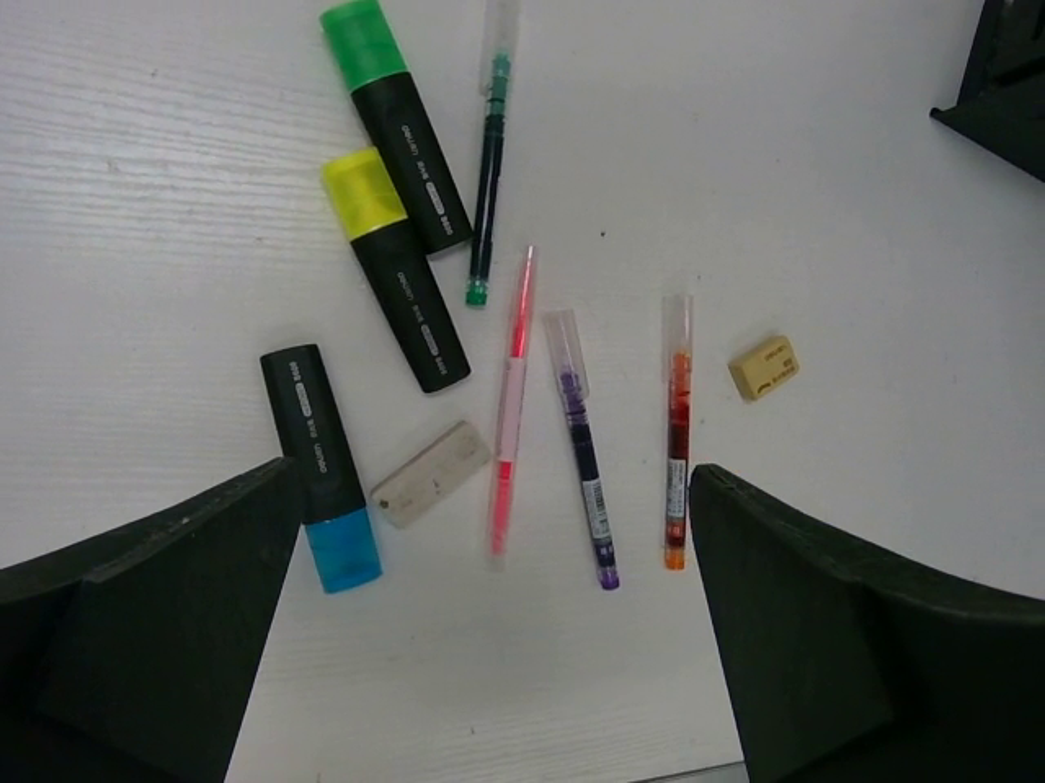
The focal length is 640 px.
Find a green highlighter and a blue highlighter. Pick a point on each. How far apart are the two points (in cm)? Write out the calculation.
Green highlighter: at (376, 72), depth ≈ 25.9 cm
Blue highlighter: at (306, 415), depth ≈ 26.2 cm
Difference in the image plane ≈ 14.3 cm
Depth difference = 26.2 − 25.9 = 0.3 cm
Total distance = √(difference in the image plane² + depth difference²) = √(14.3² + 0.3²) = 14.3 cm
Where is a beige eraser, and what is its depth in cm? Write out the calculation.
Position in the image: (763, 367)
Opposite edges: (737, 384), (793, 351)
Size in the image = √((793 − 737)² + (384 − 351)²) = 65 px
Physical size ≈ 3.5 cm
Distance = focal length × physical size / size in the image = 640 × 3.5 / 65 = 34.5 cm
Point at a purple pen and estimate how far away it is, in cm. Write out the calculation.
Position in the image: (564, 341)
Opposite edges: (558, 312), (615, 587)
Size in the image = √((615 − 558)² + (587 − 312)²) = 281 px
Physical size ≈ 13.8 cm
Distance = focal length × physical size / size in the image = 640 × 13.8 / 281 = 31.4 cm
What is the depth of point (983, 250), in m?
0.39
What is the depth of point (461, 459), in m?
0.28
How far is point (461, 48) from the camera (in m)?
0.28
